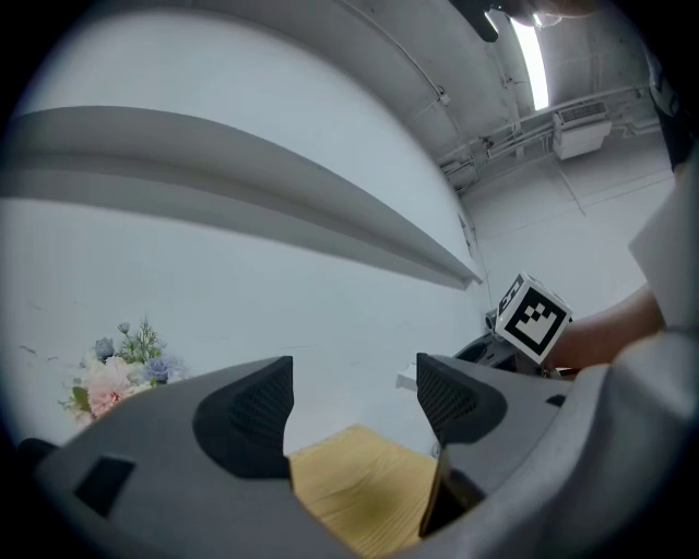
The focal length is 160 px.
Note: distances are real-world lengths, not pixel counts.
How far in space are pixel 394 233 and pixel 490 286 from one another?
232.6cm

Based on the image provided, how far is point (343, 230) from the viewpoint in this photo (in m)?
0.61

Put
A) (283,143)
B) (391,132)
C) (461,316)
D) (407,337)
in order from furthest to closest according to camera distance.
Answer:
1. (461,316)
2. (391,132)
3. (407,337)
4. (283,143)

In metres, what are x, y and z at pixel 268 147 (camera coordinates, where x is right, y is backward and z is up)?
(-0.189, -0.290, 0.294)

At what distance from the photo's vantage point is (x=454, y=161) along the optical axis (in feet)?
6.16

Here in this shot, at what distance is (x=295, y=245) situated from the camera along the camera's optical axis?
1.520 ft

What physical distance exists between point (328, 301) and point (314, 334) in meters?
0.11

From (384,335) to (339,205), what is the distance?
518 millimetres

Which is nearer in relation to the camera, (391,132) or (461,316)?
(391,132)

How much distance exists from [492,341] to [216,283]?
0.51 meters

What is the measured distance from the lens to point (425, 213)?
81.3 cm

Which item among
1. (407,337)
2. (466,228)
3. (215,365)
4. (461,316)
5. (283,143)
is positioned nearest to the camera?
(215,365)

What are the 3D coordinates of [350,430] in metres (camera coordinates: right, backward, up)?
(-0.007, -0.406, -0.476)

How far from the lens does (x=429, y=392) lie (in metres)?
0.07

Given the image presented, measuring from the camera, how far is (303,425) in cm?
34.3

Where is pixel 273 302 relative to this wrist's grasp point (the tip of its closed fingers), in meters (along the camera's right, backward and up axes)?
(-0.204, -0.277, -0.008)

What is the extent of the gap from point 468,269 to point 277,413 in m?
1.76

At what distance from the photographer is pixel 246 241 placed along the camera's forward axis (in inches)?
14.55

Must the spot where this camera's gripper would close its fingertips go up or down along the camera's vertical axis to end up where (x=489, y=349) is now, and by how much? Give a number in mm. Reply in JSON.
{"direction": "down", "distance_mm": 38}

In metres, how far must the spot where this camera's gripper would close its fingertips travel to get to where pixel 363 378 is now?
0.50

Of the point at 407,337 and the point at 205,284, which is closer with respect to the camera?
the point at 205,284

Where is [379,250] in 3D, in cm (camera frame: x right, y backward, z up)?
(12.5, -73.9, 12.7)

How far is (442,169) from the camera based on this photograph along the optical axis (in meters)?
2.06

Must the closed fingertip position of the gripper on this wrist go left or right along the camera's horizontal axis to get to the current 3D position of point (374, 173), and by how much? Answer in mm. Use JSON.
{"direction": "right", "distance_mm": 71}

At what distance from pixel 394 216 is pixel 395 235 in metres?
0.16

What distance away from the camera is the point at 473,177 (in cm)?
213.6

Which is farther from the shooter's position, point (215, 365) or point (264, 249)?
point (264, 249)
